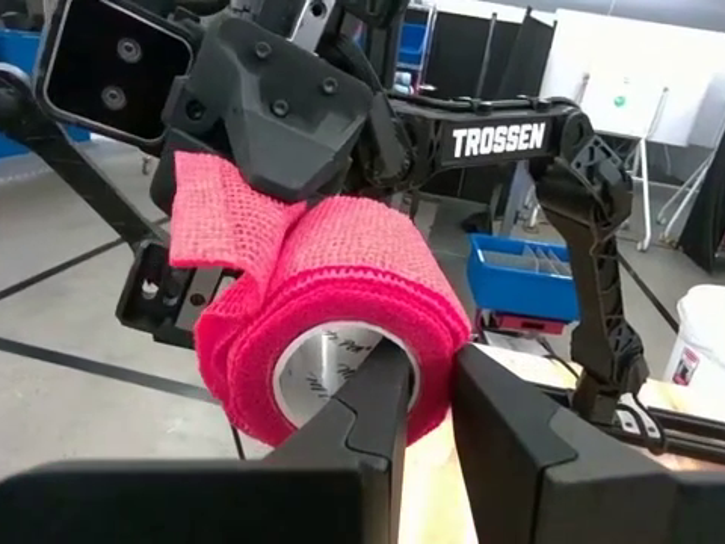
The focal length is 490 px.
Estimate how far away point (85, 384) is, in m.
1.799
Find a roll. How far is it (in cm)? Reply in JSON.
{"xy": [340, 286], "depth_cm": 9.7}
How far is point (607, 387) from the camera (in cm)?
62.8
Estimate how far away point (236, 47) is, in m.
0.160
